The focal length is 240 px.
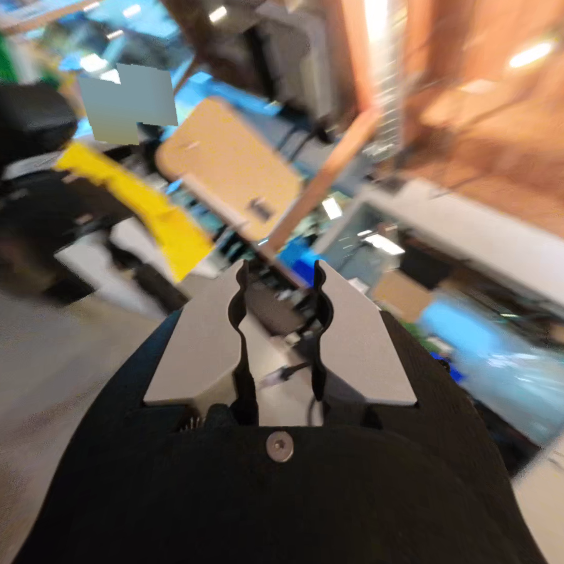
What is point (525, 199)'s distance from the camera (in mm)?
3091

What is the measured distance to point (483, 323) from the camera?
10.365ft

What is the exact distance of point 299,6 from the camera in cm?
215.7

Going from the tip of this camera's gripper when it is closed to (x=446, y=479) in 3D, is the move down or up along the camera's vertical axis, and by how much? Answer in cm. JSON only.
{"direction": "down", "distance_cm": 5.2}

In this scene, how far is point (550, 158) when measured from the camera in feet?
8.523

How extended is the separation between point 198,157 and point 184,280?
33.1 cm

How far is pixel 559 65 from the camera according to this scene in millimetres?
1949

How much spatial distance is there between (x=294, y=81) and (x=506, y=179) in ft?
12.761

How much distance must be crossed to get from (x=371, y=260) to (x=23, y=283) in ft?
13.660

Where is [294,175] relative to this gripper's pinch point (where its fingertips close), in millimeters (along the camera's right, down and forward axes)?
(38, -299, 544)

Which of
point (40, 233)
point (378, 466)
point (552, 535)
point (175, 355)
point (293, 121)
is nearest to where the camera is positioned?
point (378, 466)

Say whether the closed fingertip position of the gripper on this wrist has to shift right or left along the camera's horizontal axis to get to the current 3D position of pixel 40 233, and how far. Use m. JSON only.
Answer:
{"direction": "left", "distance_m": 0.187}

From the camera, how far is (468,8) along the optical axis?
6.705 feet

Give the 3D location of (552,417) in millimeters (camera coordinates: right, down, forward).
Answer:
(3100, 1551, 2713)

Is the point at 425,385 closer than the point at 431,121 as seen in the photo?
Yes

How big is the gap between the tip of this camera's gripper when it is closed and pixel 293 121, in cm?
94.4

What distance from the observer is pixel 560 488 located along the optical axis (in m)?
2.557

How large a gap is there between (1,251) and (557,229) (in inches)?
178.84

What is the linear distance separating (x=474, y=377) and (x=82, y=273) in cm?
413.1

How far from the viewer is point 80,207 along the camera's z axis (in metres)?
0.206

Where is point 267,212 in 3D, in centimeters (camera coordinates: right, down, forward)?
(-4.3, -19.8, 67.8)

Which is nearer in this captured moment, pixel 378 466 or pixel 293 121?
pixel 378 466

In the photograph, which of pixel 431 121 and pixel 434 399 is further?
pixel 431 121

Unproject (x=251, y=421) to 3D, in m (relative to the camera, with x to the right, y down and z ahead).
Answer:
(-0.037, 0.170, 0.288)

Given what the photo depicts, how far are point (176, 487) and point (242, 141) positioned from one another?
0.735m

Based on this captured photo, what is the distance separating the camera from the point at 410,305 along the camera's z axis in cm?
157.2

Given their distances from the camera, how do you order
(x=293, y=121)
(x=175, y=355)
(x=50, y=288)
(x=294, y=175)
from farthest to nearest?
(x=293, y=121) → (x=294, y=175) → (x=50, y=288) → (x=175, y=355)
